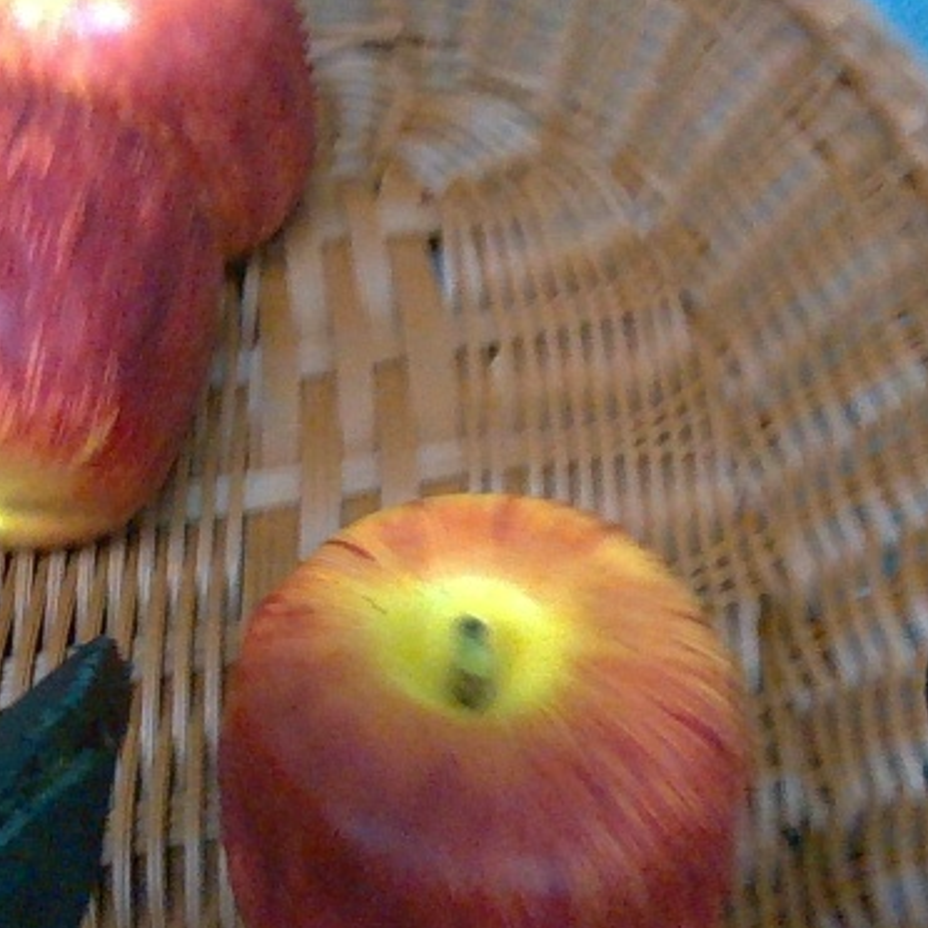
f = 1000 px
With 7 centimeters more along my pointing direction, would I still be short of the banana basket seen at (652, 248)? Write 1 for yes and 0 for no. 1
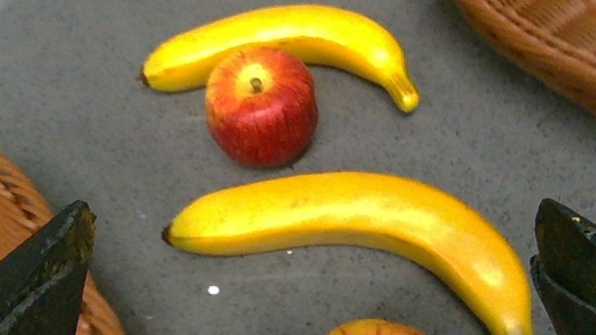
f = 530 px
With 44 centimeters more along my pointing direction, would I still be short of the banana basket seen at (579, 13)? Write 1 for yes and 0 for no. 0
